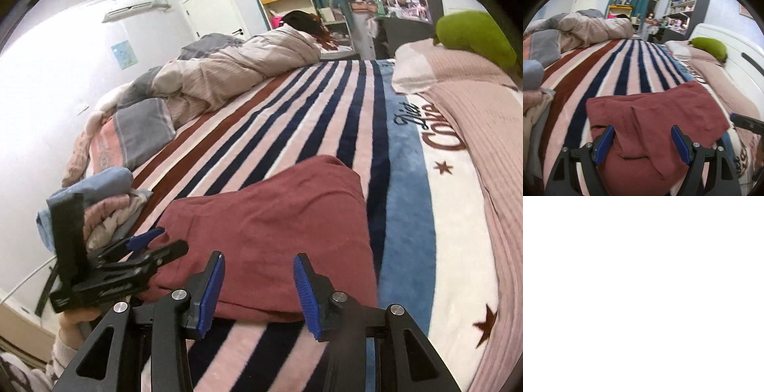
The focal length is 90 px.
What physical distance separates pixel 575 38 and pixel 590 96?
19.48 inches

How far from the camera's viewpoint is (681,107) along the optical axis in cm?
16.5

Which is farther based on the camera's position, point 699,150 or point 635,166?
point 635,166

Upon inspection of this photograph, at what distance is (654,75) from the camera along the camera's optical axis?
0.34m

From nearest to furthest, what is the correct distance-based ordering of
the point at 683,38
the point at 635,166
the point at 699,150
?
the point at 699,150 < the point at 635,166 < the point at 683,38

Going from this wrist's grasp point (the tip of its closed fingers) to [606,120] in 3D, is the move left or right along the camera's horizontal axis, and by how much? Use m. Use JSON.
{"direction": "left", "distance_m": 0.054}

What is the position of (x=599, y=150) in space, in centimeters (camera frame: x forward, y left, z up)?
(6.6, 3.7, -4.3)

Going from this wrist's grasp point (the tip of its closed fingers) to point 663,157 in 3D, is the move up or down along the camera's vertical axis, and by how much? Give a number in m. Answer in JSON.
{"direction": "down", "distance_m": 0.041}

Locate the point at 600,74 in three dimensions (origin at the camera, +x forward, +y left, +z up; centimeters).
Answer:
(26.2, 13.3, 8.7)

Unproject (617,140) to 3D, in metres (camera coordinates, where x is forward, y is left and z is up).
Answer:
(0.113, 0.033, -0.051)

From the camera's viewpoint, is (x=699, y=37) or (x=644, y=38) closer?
(x=699, y=37)

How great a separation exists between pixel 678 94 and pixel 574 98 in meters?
0.23

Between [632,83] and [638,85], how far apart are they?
2.0 cm

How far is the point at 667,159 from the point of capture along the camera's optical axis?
0.346 feet

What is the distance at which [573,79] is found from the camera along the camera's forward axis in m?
0.21

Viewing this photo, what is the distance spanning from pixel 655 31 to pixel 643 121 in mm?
1764

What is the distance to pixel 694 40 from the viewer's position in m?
0.64

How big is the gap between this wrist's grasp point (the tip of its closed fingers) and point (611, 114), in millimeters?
51

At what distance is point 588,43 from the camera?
0.45 meters

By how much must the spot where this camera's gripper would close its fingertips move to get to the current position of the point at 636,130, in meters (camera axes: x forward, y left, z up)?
(0.000, 0.008, -0.008)

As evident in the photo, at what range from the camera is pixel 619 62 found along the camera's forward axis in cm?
35.7

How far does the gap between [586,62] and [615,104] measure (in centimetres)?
29.1

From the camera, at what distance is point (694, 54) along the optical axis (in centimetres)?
59.0

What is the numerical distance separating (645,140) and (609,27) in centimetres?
82.8

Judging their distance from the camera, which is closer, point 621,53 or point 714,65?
point 621,53

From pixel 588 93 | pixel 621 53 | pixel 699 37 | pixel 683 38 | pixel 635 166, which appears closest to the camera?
pixel 635 166

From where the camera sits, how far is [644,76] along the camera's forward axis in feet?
1.02
